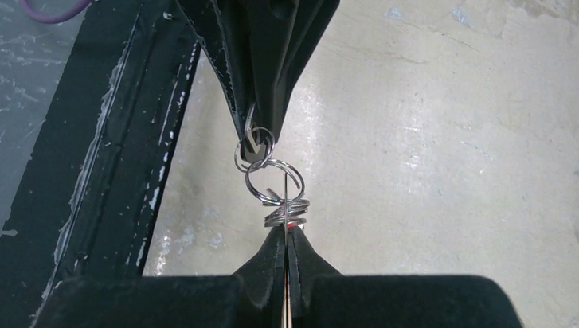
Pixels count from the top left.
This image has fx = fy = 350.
**How do the spot at (x=416, y=142) and the spot at (x=142, y=298) compare, which is closer to the camera?**
the spot at (x=142, y=298)

**What's the range from the camera to the spot at (x=316, y=193)? Roughly is fine.**
approx. 30 cm

**Depth difference? the spot at (x=70, y=232) vs. the spot at (x=179, y=3). Roughly is fine.**
approx. 16 cm

**distance from camera to the spot at (x=326, y=39)? Roughly is fine.**
approx. 34 cm

**How far does the spot at (x=373, y=154) lie from the point of view of this shot? Roughly is fine.**
approx. 31 cm

